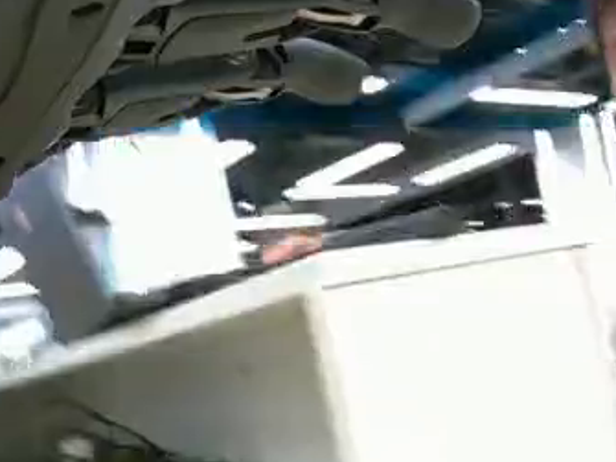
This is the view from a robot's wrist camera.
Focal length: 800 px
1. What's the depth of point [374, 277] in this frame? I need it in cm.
approximately 37.6cm
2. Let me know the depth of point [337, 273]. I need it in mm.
approximately 367mm
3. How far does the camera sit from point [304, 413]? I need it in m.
approximately 0.690m
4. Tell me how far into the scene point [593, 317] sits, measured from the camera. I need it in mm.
approximately 446mm
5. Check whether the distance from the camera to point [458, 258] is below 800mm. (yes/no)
yes
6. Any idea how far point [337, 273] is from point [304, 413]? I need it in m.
approximately 0.351m
